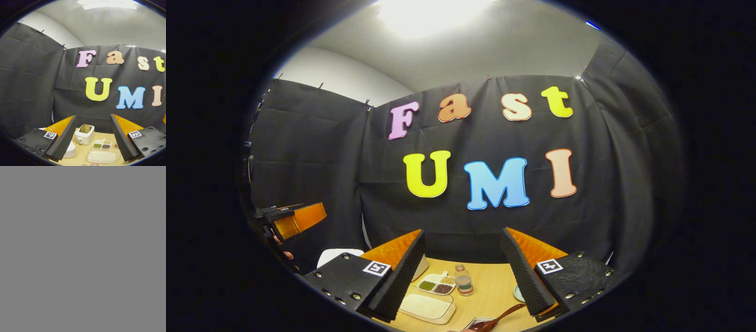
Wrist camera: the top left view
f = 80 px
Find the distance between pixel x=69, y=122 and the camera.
Around 113 mm

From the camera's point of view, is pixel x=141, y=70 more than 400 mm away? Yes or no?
Yes

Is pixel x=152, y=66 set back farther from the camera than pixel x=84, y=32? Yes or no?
No

